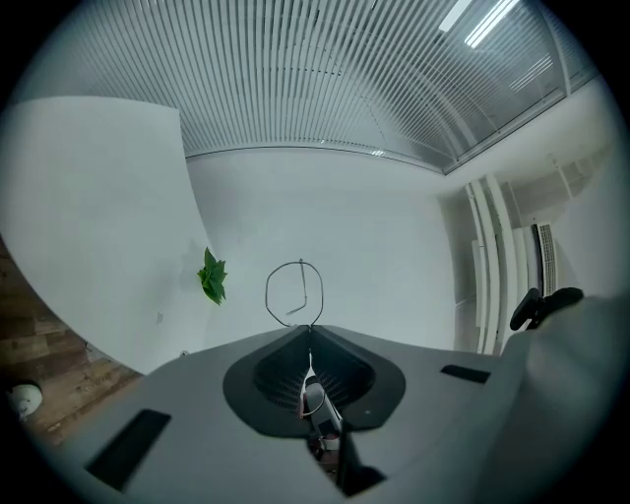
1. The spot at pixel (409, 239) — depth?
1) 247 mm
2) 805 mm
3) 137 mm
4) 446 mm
2) 805 mm
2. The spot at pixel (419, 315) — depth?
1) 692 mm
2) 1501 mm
1) 692 mm
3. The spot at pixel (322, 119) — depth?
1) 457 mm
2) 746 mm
1) 457 mm
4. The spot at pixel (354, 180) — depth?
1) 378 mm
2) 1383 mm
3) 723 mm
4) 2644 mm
3) 723 mm
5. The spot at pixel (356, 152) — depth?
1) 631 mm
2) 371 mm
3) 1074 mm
1) 631 mm
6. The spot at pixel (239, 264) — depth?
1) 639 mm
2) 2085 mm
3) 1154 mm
1) 639 mm
